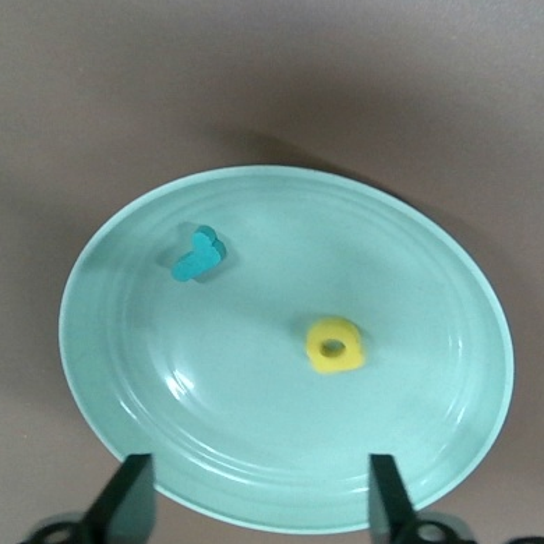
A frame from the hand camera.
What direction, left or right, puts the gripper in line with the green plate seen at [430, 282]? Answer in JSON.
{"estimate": "right"}
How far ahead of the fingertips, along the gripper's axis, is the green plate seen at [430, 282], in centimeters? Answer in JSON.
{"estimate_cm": 6.4}
